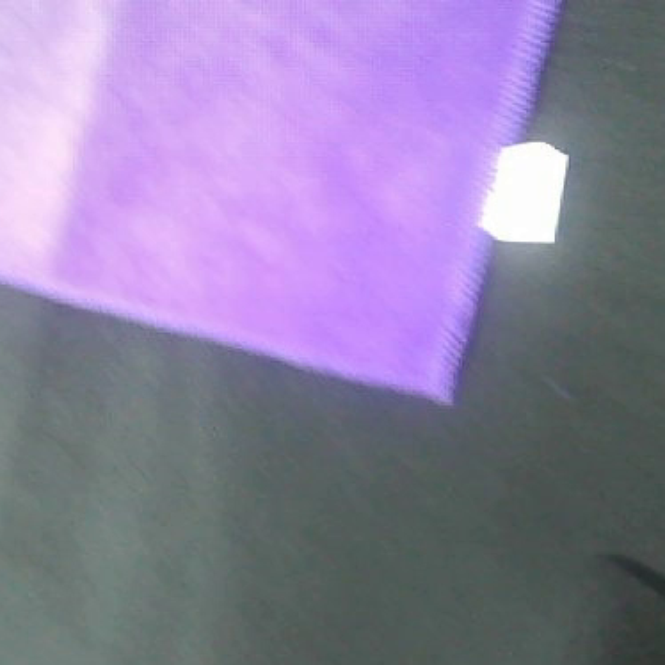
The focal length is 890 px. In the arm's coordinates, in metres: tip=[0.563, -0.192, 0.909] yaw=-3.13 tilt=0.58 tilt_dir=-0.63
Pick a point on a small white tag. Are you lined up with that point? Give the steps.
Small white tag: at (521, 205)
Where the gripper would land: (466, 489)
Gap right in the image: about 0.014 m
Gap up in the image: about 0.082 m
Image right, in the arm's axes = (cos(yaw), sin(yaw)) = (cos(-3.13), sin(-3.13)) = (-1.000, -0.012)
Image up, in the arm's axes = (-sin(yaw), cos(yaw)) = (0.012, -1.000)
Move = gap right * image right + gap up * image up = 0.014 * (-1.000, -0.012) + 0.082 * (0.012, -1.000) = (-0.013, -0.082) m
Target = tip + move = (0.563, -0.192) + (-0.013, -0.082) = (0.550, -0.274) m
Length of the move = sqrt((-0.013)^2 + (-0.082)^2) = 0.083 m
Lined up (within 0.02 m)? 0.083 >= 0.02, so no
